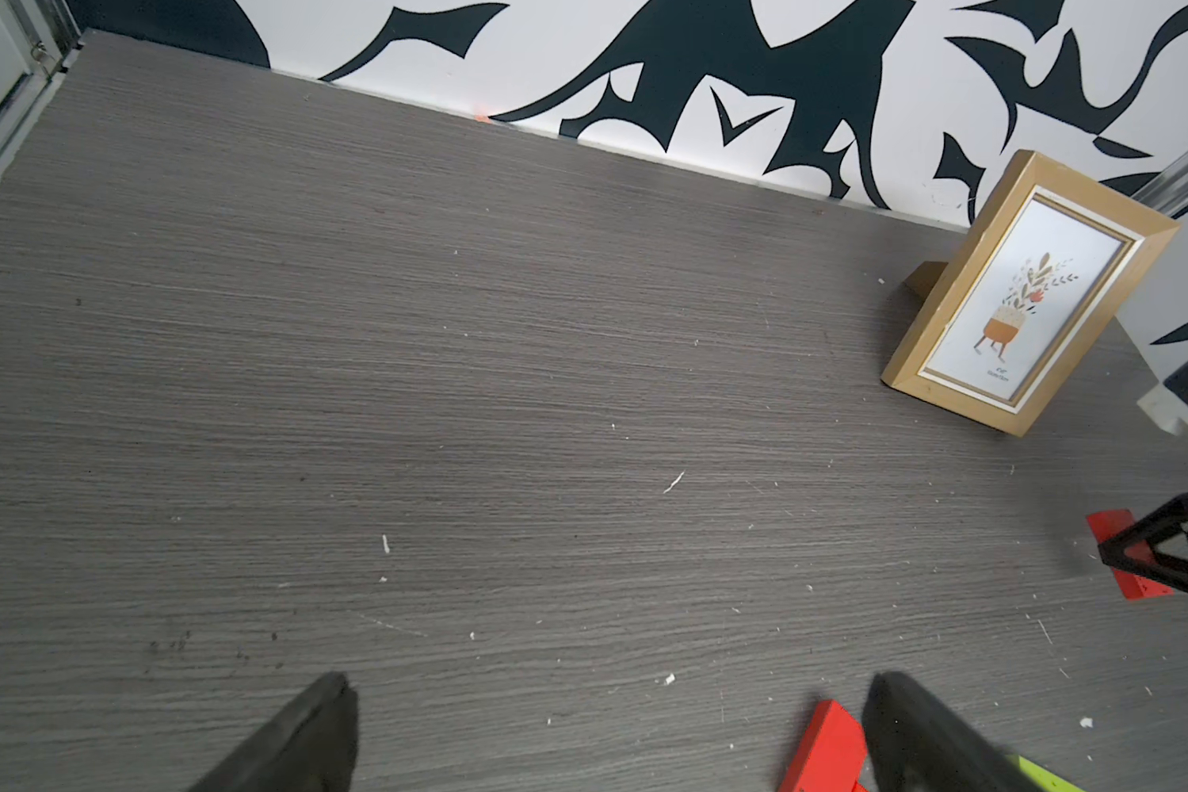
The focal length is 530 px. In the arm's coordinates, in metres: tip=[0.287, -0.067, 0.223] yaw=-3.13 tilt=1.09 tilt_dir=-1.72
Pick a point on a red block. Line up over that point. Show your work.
Red block: at (820, 760)
Spot straight below the gripper: (478, 760)
Offset right in the picture ≈ 0.186 m
Offset up in the picture ≈ 0.001 m
Picture right, in the arm's axes = (cos(yaw), sin(yaw)) = (cos(-3.13), sin(-3.13)) = (-1.000, -0.012)
Picture up, in the arm's axes = (-sin(yaw), cos(yaw)) = (0.012, -1.000)
Move = offset right × picture right + offset up × picture up = 0.186 × (-1.000, -0.012) + 0.001 × (0.012, -1.000) = (-0.186, -0.003) m
Goal = tip + move = (0.287, -0.067) + (-0.186, -0.003) = (0.101, -0.070) m
Length of the move = √((-0.186)² + (-0.003)²) = 0.186 m
Lined up before moving (within 0.02 m)? 0.186 ≥ 0.02, so no
